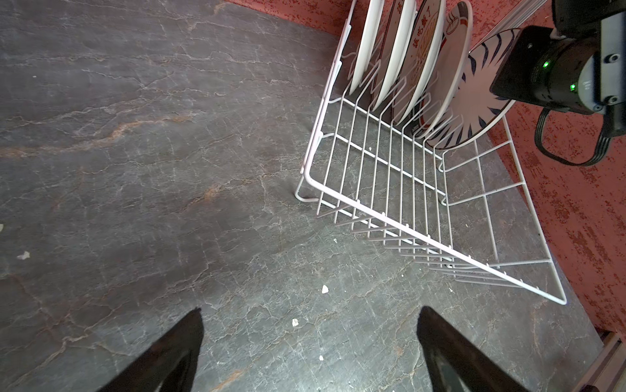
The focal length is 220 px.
sideways alignment to the striped plate seen at 475,102: 27.9 cm right
the striped plate seen at 475,102 depth along approach from the jaw tips: 32.8 cm
